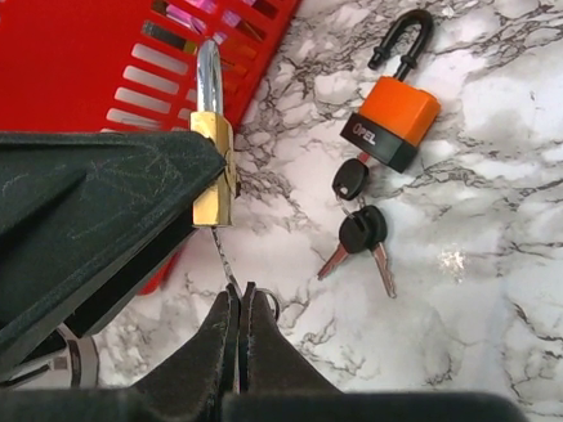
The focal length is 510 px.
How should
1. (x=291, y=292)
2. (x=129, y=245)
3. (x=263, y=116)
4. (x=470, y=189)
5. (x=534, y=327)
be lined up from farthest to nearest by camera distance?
(x=263, y=116) → (x=291, y=292) → (x=470, y=189) → (x=534, y=327) → (x=129, y=245)

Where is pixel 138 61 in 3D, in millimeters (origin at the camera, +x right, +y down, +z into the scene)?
(-91, -95, 324)

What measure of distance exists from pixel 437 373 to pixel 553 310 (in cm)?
6.3

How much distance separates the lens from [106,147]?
13.1cm

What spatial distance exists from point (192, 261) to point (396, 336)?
211 mm

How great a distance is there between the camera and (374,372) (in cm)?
27.5

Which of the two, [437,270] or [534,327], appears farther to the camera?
[437,270]

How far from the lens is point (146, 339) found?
460 millimetres

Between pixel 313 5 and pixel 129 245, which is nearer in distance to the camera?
pixel 129 245

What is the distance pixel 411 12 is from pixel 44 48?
0.211m

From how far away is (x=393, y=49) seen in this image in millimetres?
310

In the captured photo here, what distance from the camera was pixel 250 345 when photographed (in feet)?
0.329

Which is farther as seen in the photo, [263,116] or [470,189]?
[263,116]

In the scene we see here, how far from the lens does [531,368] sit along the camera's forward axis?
0.218 m

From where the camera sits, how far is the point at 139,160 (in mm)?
131

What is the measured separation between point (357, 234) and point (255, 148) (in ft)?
0.448

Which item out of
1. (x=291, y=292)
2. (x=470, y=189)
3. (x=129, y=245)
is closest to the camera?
(x=129, y=245)

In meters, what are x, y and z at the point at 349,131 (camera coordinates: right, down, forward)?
(0.039, -0.045, 0.292)

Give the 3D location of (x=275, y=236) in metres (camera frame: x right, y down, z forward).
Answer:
(-0.005, 0.018, 0.356)

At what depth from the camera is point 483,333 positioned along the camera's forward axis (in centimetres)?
23.5

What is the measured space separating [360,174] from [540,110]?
0.308 ft

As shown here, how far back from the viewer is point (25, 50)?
0.281 meters

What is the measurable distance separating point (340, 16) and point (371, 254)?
16.8cm
